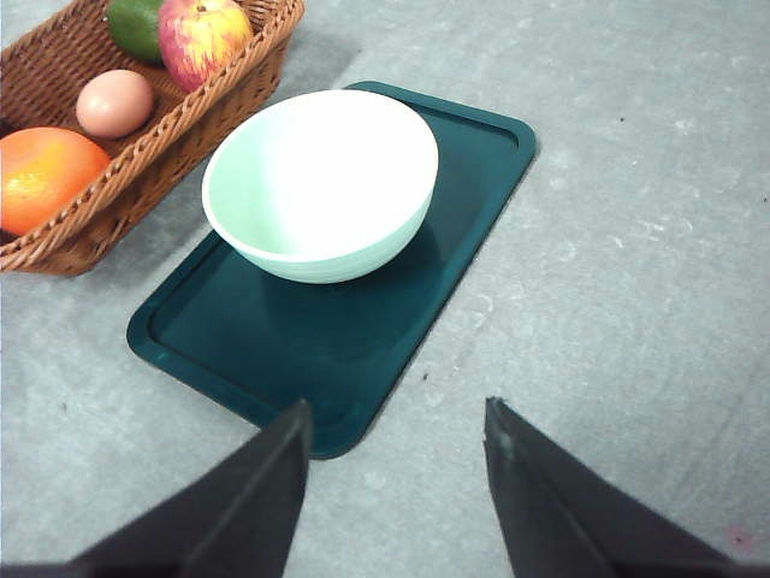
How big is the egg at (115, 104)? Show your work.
Actual span ≈ 4.8 cm
Edge pixels: (115, 70), (115, 137)
Span in the image = 137 - 70 = 67 px
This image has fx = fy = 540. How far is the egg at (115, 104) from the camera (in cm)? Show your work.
Depth = focal length · actual span / span in the image = 540 · 4.8 / 67 = 38.7 cm
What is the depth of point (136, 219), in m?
0.378
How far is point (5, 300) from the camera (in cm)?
35.8
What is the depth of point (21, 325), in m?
0.345
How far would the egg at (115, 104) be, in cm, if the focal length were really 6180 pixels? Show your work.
Depth = focal length · actual span / span in the image = 6180 · 4.8 / 67 = 442.7 cm
